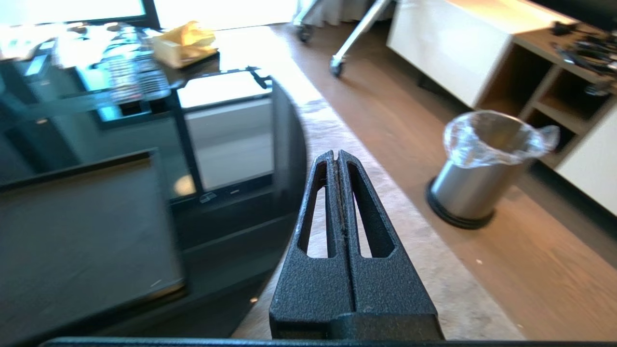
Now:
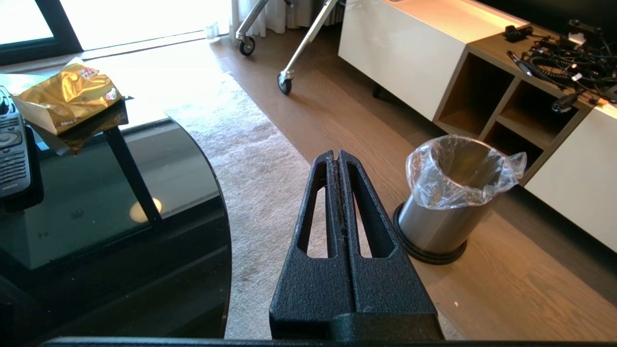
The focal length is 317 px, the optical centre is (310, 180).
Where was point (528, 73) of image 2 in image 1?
[568, 61]
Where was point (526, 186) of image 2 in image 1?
[556, 169]
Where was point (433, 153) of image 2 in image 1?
[471, 123]
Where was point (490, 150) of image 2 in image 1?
[523, 125]
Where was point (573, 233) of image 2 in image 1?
[603, 220]
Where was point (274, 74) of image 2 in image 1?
[327, 59]
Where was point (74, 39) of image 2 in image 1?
[156, 18]
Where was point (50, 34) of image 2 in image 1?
[142, 12]
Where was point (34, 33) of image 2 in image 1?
[131, 10]
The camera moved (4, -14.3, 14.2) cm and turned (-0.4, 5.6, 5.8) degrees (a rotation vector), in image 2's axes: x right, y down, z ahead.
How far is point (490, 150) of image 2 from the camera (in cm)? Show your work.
Same point in image 1: (523, 125)
Lens distortion: small
Without the rotation = (523, 125) rotated by (0.4, -5.6, -5.8) degrees = (475, 107)
Disparity in y = 107 - 150 = -43 px
Pixels from centre = 107 - 180 = -73 px
Depth = (focal length · move down - pixels from centre · move ahead) / disparity = (317 · (-14.3) - (-73) · 14.2) / (-43) = (-4533.1 - (-1036.6)) / (-43) = -3496.5 / (-43) = 81.3 cm
